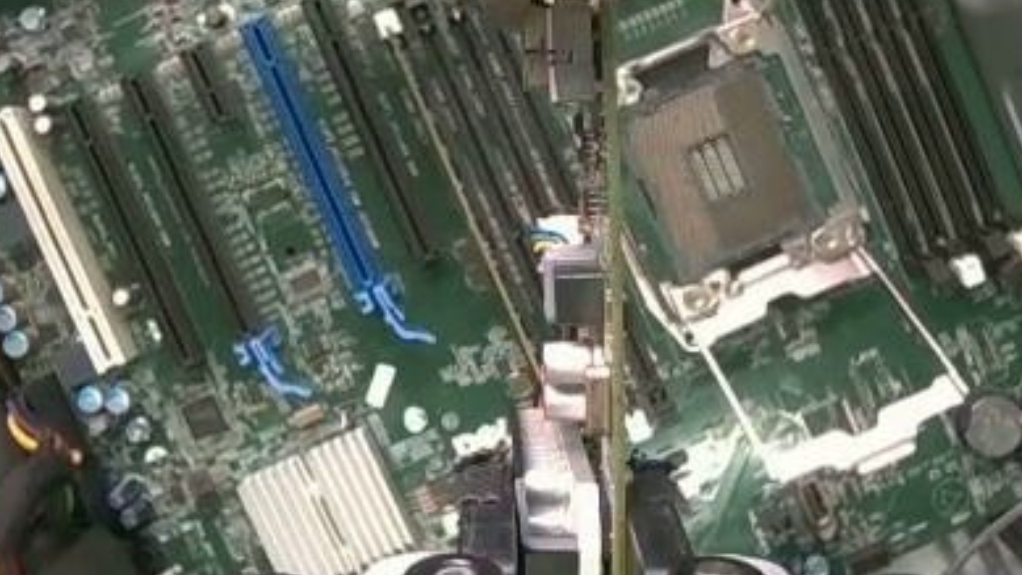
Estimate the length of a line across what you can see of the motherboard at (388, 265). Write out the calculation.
Physical size ~ 30.5 cm
Edge pixels: (76, 408), (948, 10)
Size in the image = sqrt((948 - 76)**2 + (408 - 10)**2) = 959 px
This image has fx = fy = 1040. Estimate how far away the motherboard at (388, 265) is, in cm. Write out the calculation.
Distance = focal length * physical size / size in the image = 1040 * 30.5 / 959 = 33.1 cm
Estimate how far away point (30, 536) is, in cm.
27.2
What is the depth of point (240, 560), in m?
0.330
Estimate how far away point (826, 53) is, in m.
0.331
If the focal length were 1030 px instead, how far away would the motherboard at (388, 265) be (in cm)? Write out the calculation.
Distance = focal length * physical size / size in the image = 1030 * 30.5 / 959 = 32.8 cm
